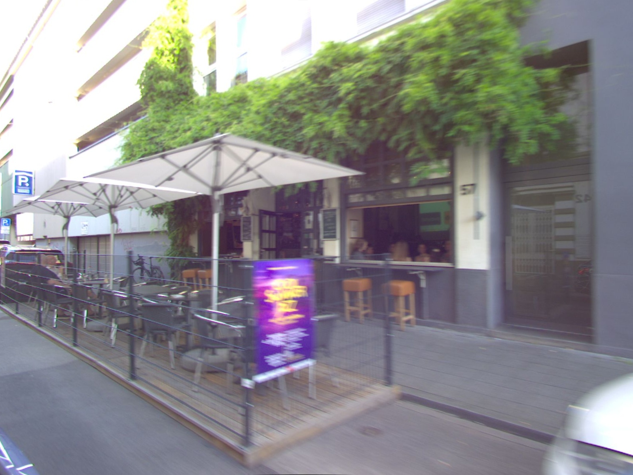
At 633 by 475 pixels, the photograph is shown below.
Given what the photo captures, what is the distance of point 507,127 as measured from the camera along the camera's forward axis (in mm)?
5340

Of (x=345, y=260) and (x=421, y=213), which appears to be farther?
(x=421, y=213)

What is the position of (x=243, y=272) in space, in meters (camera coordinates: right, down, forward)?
(-1.83, 0.86, 9.82)

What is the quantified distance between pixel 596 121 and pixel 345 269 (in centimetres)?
447

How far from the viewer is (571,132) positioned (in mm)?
5650

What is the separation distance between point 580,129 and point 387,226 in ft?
24.5

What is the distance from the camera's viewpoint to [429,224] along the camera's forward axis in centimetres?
1624

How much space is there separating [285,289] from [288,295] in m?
1.56

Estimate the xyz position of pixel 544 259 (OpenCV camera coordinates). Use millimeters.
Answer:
(3350, 313, 5892)

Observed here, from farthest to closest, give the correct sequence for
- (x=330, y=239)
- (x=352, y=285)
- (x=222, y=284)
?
(x=222, y=284) > (x=330, y=239) > (x=352, y=285)

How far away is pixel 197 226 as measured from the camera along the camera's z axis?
11436 mm

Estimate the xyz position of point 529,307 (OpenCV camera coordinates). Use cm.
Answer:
(318, 102, 600)

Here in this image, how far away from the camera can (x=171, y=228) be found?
11.6 meters

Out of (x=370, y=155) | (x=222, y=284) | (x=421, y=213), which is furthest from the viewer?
(x=421, y=213)

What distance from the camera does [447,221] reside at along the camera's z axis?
15704 mm

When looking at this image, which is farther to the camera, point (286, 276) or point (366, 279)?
point (286, 276)

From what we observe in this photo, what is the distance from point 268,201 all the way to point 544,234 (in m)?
6.24

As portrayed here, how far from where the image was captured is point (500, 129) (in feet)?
17.5

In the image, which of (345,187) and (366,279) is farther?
(345,187)

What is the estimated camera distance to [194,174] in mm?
4718

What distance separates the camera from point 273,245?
10.1 m

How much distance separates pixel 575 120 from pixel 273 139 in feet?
14.5

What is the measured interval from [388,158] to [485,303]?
3.03 meters
